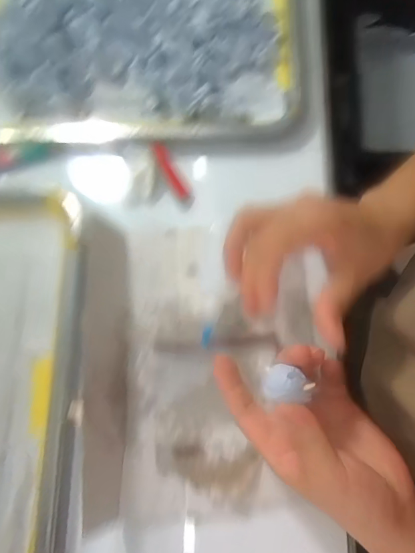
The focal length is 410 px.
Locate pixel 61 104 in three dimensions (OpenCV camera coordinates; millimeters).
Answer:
(-138, -164, 429)

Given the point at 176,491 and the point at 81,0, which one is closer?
the point at 176,491

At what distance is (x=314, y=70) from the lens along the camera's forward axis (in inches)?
16.72

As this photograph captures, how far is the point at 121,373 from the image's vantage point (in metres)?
0.330

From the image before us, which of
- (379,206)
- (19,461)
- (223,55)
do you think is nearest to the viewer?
(379,206)

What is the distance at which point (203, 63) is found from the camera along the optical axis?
0.422 meters

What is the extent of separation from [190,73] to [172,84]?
22 millimetres

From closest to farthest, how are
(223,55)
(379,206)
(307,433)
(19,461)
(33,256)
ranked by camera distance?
(307,433) → (379,206) → (19,461) → (33,256) → (223,55)

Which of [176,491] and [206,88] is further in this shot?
[206,88]

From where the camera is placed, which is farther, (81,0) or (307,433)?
(81,0)

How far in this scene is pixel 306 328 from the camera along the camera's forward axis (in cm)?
34.5

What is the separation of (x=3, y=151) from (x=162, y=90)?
0.524ft

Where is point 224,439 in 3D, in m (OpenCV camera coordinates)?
(0.014, 0.127, 0.315)

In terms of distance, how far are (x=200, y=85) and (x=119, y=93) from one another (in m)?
0.080

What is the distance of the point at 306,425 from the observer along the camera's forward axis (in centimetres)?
22.9

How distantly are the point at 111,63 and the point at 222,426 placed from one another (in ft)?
1.178

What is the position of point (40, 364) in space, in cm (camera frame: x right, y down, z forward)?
(-13.8, 7.6, 36.4)

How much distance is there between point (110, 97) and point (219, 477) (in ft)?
1.188

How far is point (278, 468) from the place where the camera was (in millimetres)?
252

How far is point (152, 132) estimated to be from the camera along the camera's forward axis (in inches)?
16.11

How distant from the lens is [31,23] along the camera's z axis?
0.449 m

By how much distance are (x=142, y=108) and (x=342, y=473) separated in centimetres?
36.4

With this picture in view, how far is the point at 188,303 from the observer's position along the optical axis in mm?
350
